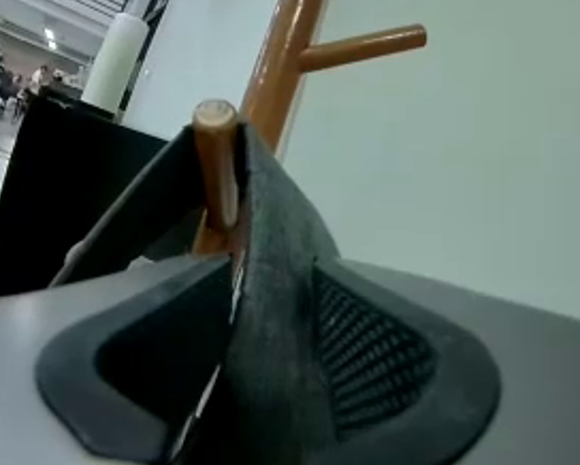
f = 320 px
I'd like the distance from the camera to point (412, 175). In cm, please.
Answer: Roughly 87.6 centimetres
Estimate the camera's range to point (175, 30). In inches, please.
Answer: Roughly 83.4 inches
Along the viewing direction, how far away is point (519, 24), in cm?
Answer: Roughly 61.8 centimetres
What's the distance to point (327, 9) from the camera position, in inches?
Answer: Roughly 45.0 inches
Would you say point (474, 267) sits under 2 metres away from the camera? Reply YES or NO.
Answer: YES
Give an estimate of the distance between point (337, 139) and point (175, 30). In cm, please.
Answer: Roughly 195.9 centimetres
